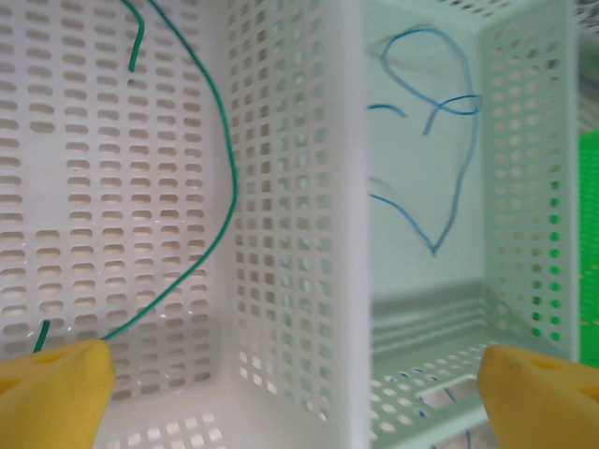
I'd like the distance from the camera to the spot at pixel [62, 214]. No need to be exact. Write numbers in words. twenty centimetres
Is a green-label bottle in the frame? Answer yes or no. no
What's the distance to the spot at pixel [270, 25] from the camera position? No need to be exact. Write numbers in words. nineteen centimetres
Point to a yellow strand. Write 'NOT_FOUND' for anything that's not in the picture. NOT_FOUND
